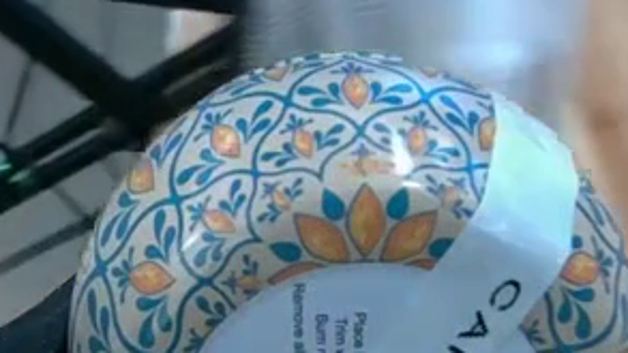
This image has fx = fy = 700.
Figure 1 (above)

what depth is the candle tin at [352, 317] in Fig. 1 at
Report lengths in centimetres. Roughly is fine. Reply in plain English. About 7 cm.
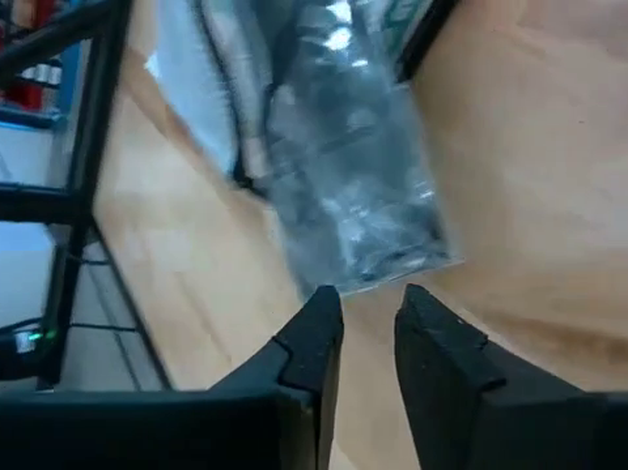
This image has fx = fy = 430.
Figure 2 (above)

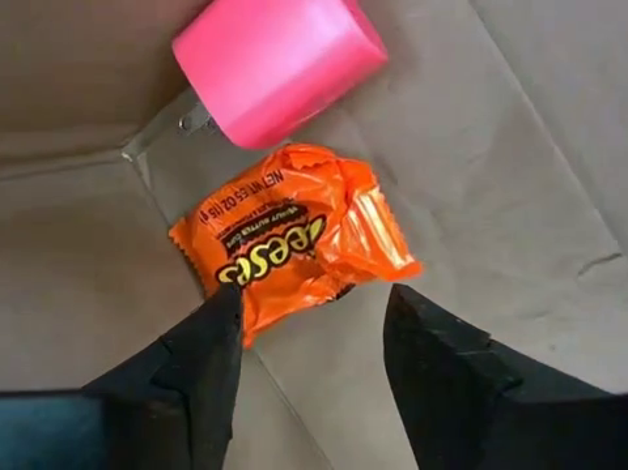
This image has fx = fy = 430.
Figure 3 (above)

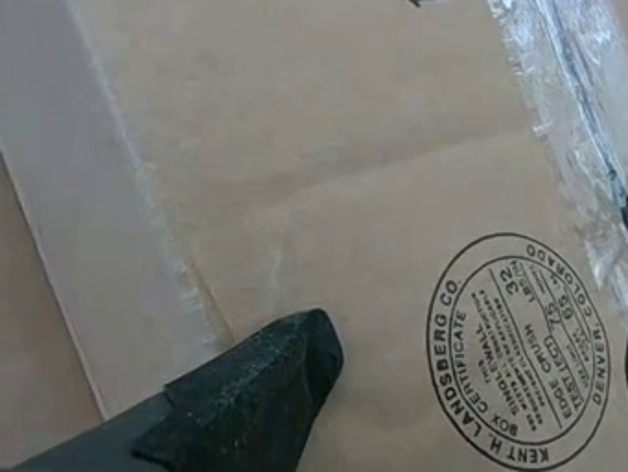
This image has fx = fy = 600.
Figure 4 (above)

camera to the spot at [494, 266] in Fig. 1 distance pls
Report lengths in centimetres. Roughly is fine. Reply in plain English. It's about 7 cm away.
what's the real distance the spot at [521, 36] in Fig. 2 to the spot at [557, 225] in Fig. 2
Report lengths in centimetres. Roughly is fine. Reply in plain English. It's about 6 cm.
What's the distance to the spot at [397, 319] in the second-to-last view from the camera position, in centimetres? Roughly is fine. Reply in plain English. The camera is 9 cm from the spot at [397, 319] in the second-to-last view.
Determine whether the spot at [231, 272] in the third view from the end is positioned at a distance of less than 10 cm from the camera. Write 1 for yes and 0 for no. 0
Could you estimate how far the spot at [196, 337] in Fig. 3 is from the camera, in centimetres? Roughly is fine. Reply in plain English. Close to 7 cm.
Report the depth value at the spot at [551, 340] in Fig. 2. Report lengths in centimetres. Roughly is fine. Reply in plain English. 12 cm, roughly.
